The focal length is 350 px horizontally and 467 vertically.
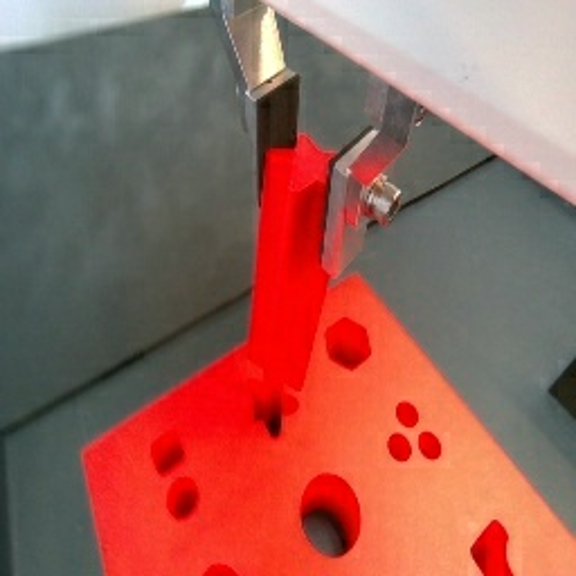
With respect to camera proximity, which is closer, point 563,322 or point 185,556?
point 185,556

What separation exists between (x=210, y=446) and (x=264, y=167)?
5.79 inches

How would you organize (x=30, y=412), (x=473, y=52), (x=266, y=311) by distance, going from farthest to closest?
1. (x=30, y=412)
2. (x=266, y=311)
3. (x=473, y=52)

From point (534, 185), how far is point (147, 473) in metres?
0.532

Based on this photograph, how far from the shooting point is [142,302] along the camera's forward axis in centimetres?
31.6

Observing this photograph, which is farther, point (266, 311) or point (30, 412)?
point (30, 412)

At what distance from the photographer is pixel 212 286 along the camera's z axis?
0.341 metres

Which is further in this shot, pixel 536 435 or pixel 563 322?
pixel 563 322

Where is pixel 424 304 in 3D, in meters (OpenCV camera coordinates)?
(0.146, 0.011, 0.358)

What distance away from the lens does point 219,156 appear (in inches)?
13.36

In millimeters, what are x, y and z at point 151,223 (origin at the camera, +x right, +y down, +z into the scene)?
(-117, -45, 317)

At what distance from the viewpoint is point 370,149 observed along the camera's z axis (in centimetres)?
11.2

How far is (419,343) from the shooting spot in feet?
1.096

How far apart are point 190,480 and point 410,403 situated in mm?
152

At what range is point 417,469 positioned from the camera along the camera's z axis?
0.724ft

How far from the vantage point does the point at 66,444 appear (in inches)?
10.89

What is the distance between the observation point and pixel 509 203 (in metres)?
0.450

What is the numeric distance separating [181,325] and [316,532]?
0.179 meters

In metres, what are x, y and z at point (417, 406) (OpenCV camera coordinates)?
(0.094, 0.060, 0.243)

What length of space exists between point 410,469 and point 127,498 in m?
0.174

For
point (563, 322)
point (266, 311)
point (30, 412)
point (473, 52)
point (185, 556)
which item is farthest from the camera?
point (563, 322)

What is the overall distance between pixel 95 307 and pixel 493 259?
412mm

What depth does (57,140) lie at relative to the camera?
28.5 centimetres
